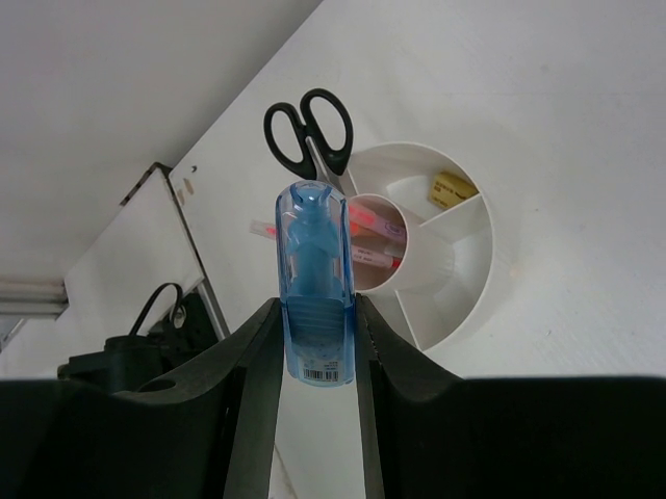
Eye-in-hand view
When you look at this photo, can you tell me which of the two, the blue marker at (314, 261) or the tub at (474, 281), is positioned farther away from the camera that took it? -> the tub
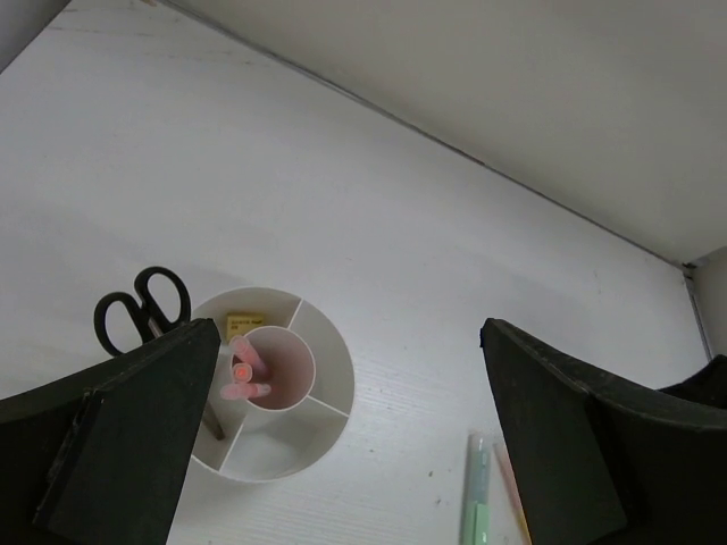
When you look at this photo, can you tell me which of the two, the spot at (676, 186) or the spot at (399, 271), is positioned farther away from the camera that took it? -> the spot at (676, 186)
